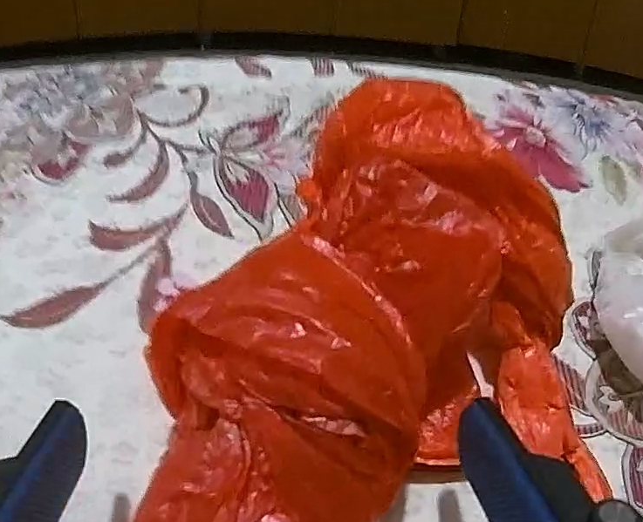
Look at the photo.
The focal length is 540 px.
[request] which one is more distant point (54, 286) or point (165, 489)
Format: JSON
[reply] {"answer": "point (54, 286)"}
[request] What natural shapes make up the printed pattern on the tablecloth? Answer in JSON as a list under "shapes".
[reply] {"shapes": ["flowers", "leaves"]}
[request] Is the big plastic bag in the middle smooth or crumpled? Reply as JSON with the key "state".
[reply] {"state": "crumpled"}
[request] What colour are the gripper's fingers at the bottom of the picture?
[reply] Dark blue and black
